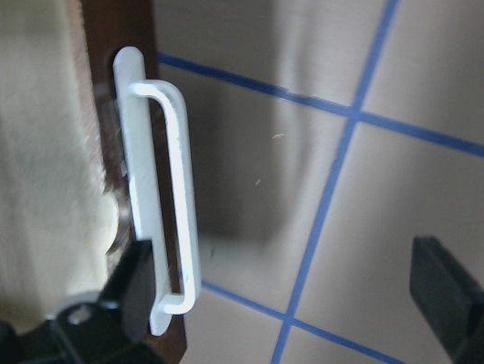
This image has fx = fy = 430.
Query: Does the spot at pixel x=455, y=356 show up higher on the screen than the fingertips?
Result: no
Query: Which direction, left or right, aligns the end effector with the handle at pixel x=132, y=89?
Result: left
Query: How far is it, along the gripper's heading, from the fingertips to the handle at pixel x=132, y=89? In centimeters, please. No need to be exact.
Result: 11 centimeters
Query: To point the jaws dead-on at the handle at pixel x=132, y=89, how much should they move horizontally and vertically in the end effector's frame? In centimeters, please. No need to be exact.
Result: 8 centimeters left, 5 centimeters up
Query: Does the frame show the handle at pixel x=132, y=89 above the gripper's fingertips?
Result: yes
